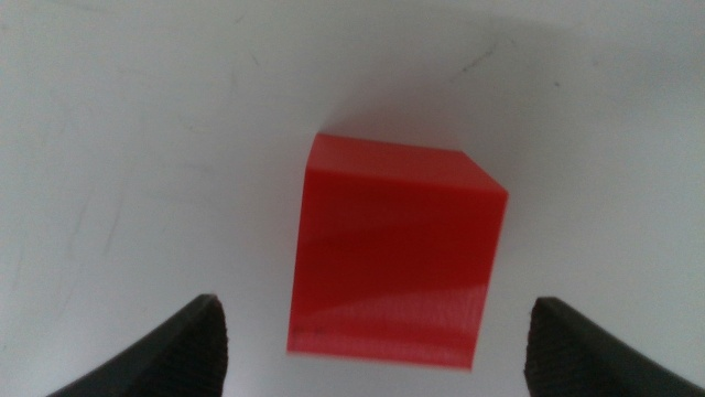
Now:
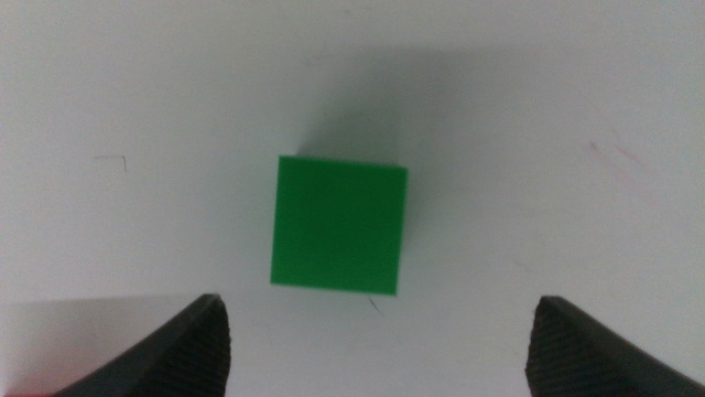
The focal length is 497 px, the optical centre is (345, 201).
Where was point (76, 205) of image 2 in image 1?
out of view
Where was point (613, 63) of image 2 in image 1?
out of view
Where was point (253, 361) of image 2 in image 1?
out of view
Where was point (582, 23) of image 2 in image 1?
out of view
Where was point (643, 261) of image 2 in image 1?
out of view
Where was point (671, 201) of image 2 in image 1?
out of view
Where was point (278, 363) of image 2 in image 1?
out of view
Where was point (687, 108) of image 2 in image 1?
out of view
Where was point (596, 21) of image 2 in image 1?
out of view
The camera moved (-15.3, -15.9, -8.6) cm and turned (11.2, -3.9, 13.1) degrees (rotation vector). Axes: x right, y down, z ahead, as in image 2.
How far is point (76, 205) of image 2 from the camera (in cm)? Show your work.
Match in image 1: out of view, so can't triangulate
Estimated depth ≈ 23.8 cm
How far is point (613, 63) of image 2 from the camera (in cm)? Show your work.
Match in image 1: out of view, so can't triangulate
Estimated depth ≈ 23.2 cm
